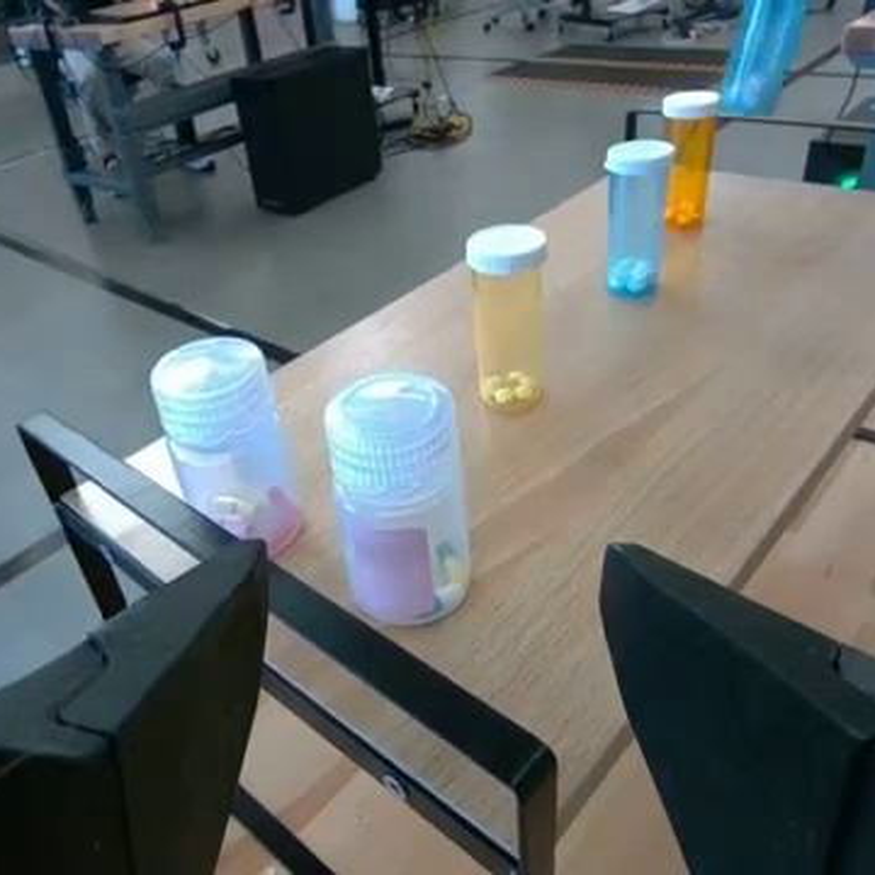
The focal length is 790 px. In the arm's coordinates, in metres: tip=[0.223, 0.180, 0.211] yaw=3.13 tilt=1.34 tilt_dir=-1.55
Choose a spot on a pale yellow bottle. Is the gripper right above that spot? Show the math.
Pale yellow bottle: pixel (506, 246)
Going straight down, the gripper lands at: (474, 790)
Offset right in the picture ≈ 0.029 m
Offset up in the picture ≈ 0.173 m
Picture right, in the arm's axes = (cos(yaw), sin(yaw)) = (cos(3.13), sin(3.13)) = (-1.000, 0.012)
Picture up, in the arm's axes = (-sin(yaw), cos(yaw)) = (-0.012, -1.000)
Move = offset right × picture right + offset up × picture up = 0.029 × (-1.000, 0.012) + 0.173 × (-0.012, -1.000) = (-0.031, -0.173) m
Goal = tip + move = (0.223, 0.180) + (-0.031, -0.173) = (0.192, 0.007) m
Distance to move = √((-0.031)² + (-0.173)²) = 0.176 m
Lined up (within 0.02 m)? 0.176 ≥ 0.02, so no
